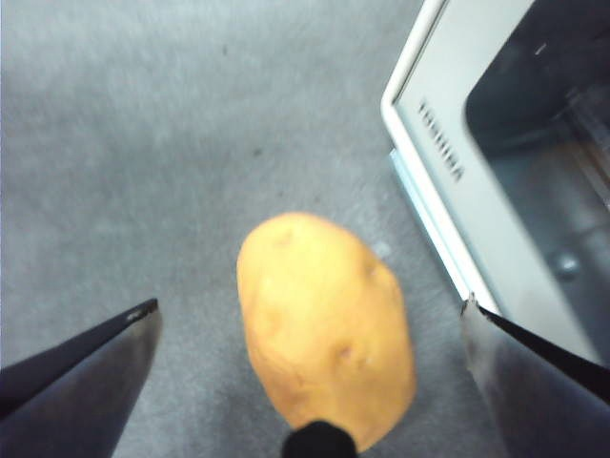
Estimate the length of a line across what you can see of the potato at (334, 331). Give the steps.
Actual size ≈ 5.7 cm
Edges: (247, 347), (406, 319)
Apparent size = √((406 − 247)² + (347 − 319)²) = 161 px
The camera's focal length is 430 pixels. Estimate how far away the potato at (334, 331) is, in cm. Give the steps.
Distance from the camera = focal length × actual size ÷ apparent size = 430 × 5.7 ÷ 161 = 15.2 cm
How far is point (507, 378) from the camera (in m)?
0.108
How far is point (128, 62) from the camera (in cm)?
23.5
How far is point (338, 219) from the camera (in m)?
0.217
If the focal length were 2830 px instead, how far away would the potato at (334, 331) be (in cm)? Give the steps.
Distance from the camera = focal length × actual size ÷ apparent size = 2830 × 5.7 ÷ 161 = 100.2 cm
